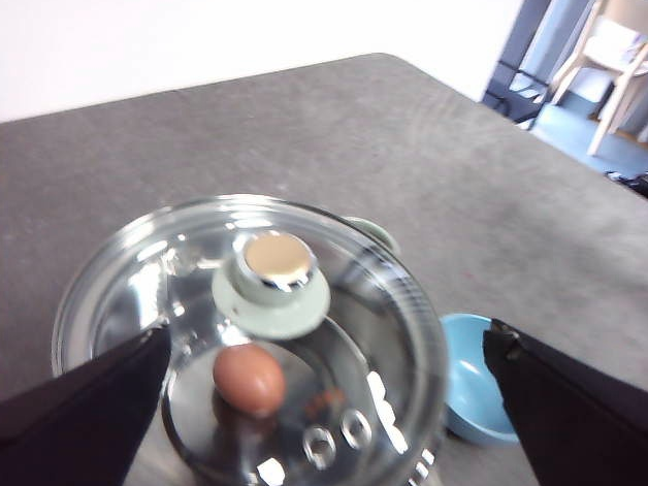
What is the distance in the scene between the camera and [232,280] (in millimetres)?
292

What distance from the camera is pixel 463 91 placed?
158.5cm

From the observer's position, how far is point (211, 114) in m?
0.75

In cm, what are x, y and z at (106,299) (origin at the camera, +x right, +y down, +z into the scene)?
(-14.0, 3.7, 30.5)

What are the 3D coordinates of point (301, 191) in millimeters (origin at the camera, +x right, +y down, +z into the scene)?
(-31, -72, 648)

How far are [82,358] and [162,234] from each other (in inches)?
4.18

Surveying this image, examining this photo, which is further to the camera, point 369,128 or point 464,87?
point 464,87

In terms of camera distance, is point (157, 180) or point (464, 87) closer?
point (157, 180)

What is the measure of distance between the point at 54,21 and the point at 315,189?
393mm

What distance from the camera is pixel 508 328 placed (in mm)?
125

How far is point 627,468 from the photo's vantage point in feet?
0.26

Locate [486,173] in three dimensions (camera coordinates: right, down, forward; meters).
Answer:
(0.271, -0.116, 0.780)

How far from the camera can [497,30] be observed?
149.4cm

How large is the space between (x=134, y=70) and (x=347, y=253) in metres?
0.52

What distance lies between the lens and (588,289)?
2.007 feet

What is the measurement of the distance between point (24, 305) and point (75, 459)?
16.26 inches

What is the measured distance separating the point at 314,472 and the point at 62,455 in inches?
9.70

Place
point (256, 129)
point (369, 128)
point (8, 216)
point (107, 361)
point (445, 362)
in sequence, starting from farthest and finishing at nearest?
point (369, 128)
point (256, 129)
point (8, 216)
point (445, 362)
point (107, 361)

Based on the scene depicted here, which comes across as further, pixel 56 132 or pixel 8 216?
pixel 56 132

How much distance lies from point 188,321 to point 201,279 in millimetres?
38

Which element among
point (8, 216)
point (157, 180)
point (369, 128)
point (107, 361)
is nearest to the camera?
point (107, 361)

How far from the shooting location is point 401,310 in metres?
0.37

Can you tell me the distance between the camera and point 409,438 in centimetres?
28.2
